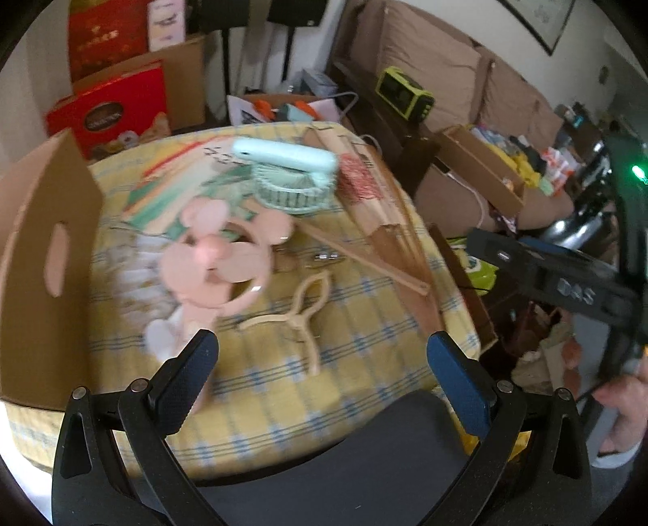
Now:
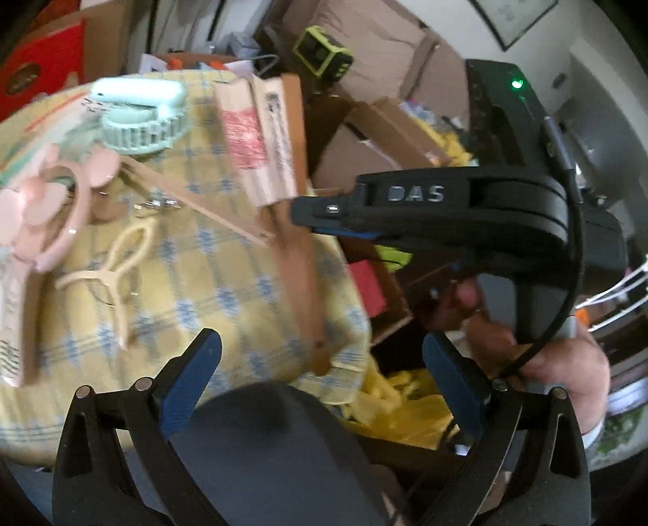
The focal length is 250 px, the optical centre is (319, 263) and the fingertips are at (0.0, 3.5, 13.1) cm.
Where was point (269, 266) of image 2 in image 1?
[411, 305]
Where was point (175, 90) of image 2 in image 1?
[328, 159]
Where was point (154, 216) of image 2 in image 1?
[324, 268]
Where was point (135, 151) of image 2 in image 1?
[297, 211]
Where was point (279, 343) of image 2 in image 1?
[424, 362]
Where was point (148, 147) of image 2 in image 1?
[308, 208]
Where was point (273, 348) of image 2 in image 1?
[421, 366]
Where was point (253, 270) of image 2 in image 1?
[403, 309]
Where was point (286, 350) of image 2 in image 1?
[428, 367]
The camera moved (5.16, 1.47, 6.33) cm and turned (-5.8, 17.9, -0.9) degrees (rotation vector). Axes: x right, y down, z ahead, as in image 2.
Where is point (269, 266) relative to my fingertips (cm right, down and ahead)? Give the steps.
In image 1: (411, 305)
Lens distortion: too large to triangulate
Depth by eye: about 17.6 cm
Right of the camera = (x - centre x) * depth / focal length = (269 - 319) * 17.6 / 250 = -3.5 cm
Down from the camera = (y - centre y) * depth / focal length = (266 - 263) * 17.6 / 250 = 0.2 cm
Offset = (right, down, depth) - fingertips = (-3.5, 0.2, 17.6) - (0.0, 3.5, 13.1) = (-3.5, -3.3, 4.5) cm
Between the fingers? no
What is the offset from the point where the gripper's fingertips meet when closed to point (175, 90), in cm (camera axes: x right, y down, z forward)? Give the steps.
In image 1: (328, 159)
Lens distortion: too large to triangulate
Depth by eye: about 13.3 cm
Right of the camera: about -11.0 cm
Down from the camera: about -13.2 cm
Offset = (right, down, depth) - fingertips = (-11.0, -13.2, 13.3) - (0.0, 3.5, 13.1) = (-11.0, -16.7, 0.2) cm
Between the fingers? no
